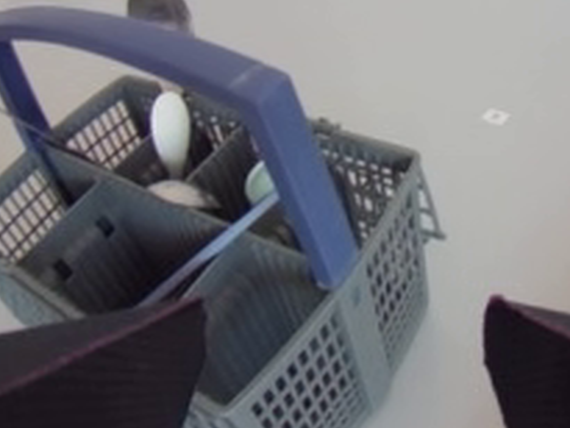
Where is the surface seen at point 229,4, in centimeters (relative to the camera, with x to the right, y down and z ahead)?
(-6.8, -24.4, 71.2)

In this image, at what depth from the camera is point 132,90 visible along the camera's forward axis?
0.399 metres

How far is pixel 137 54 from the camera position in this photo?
0.213m

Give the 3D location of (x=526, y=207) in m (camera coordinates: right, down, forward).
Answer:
(0.160, -0.003, 0.399)

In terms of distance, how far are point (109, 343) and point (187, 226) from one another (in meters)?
0.232

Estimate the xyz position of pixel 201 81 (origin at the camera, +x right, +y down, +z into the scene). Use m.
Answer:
(-0.027, -0.042, 0.200)

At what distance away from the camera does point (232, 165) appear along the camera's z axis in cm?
34.5

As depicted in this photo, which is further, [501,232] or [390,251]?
[501,232]

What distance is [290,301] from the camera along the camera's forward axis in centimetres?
27.8

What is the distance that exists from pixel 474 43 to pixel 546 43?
0.067 m

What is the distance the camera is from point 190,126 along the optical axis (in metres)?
0.350

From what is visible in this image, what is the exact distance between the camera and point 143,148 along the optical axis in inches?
14.27

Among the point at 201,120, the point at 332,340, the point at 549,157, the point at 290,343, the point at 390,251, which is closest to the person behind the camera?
the point at 290,343

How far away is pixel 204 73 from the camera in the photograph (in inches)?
7.83

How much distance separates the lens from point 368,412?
1.054 feet

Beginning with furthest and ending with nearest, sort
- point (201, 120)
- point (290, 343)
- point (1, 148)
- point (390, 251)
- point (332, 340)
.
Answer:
point (1, 148), point (201, 120), point (390, 251), point (332, 340), point (290, 343)

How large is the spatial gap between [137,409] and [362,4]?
2.034 feet

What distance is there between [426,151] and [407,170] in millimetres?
189

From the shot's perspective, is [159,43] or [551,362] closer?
[551,362]

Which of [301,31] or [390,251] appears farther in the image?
[301,31]

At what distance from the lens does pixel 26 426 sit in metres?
0.055

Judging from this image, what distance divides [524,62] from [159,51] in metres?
0.395

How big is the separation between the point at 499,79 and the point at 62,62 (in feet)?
1.634
